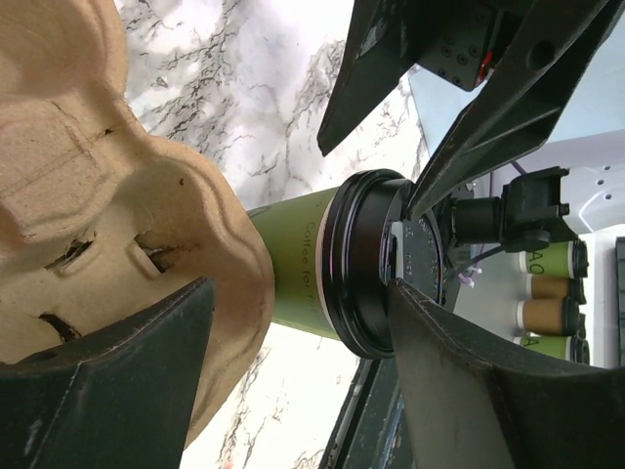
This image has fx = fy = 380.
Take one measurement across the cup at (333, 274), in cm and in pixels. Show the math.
Real size ≈ 8.9 cm
Opposite edges: (276, 288), (440, 249)
Size in the image = √((440 - 276)² + (288 - 249)²) = 169 px
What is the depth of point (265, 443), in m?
0.259
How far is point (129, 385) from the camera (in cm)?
8.3
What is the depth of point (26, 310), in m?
0.137
